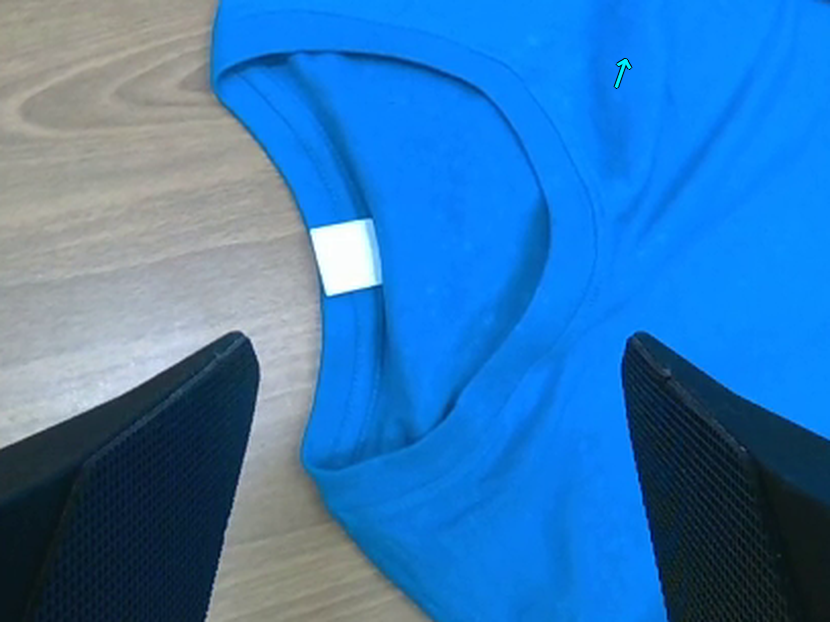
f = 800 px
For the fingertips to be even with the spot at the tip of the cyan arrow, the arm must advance 19.3 cm.
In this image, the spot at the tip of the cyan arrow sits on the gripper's right.
